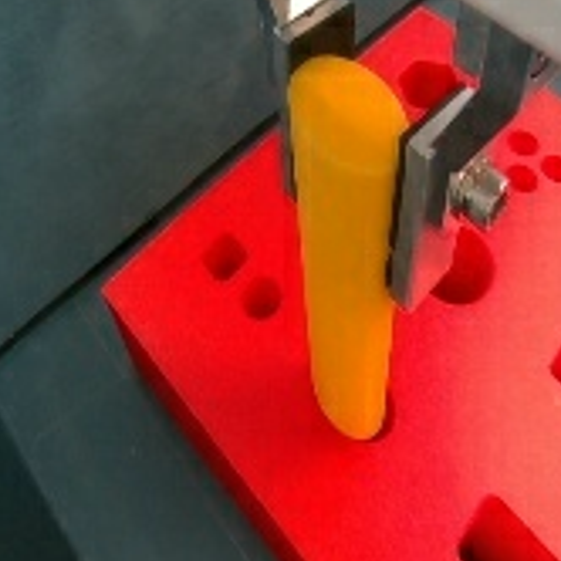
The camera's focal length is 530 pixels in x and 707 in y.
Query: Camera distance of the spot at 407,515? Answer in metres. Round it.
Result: 0.18
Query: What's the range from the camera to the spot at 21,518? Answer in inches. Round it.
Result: 9
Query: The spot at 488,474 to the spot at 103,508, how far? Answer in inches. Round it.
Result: 7
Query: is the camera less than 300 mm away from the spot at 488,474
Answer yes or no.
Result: Yes.
